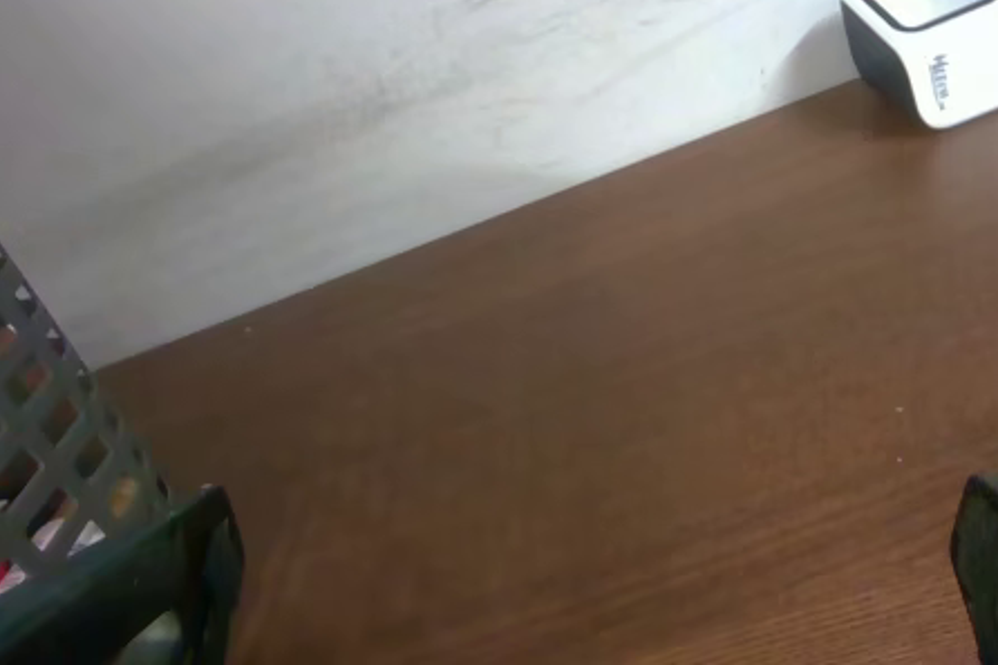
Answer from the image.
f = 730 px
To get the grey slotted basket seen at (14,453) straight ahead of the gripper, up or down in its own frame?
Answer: Down
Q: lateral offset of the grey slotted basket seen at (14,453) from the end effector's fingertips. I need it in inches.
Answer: Left 9.4 inches
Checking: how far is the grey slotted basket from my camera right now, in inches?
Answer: 11.5 inches
